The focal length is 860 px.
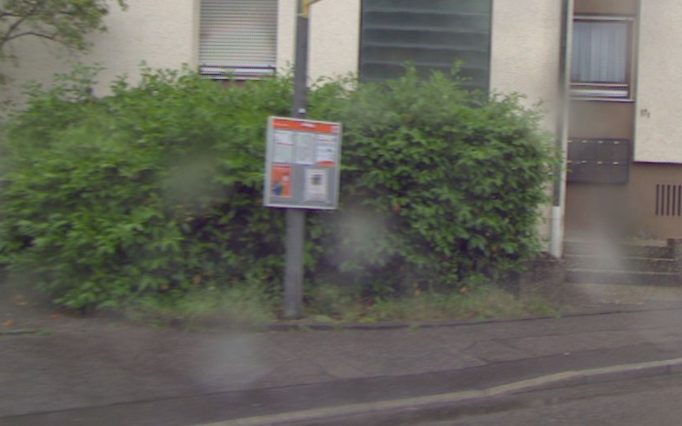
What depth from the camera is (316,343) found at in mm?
9291

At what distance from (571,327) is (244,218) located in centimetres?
351

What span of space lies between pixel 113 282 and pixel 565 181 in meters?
8.55

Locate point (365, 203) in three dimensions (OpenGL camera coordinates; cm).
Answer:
(28, 10, -965)

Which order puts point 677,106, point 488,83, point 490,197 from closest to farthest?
point 490,197, point 488,83, point 677,106

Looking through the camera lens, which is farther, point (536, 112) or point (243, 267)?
point (536, 112)

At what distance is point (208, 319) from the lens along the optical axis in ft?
26.9

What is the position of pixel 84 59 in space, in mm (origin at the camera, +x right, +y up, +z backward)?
(-4004, 2315, -13442)

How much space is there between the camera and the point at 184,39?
13321 mm

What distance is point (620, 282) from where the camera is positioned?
11.8 meters

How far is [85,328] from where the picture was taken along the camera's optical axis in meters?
8.14

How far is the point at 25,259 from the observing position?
891 cm

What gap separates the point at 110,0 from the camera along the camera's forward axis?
43.7 feet

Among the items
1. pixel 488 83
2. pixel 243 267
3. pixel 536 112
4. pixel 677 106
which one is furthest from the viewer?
pixel 677 106

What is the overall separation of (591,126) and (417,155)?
5.99m

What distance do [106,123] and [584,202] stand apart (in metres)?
8.24

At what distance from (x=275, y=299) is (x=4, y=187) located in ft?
10.4

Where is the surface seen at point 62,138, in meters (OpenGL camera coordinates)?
(-3.02, 0.77, -9.32)

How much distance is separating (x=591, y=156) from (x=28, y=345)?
9.37 metres

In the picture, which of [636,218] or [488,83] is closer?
[488,83]

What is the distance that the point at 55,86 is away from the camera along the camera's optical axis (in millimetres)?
13528

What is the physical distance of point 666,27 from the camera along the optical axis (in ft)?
46.1
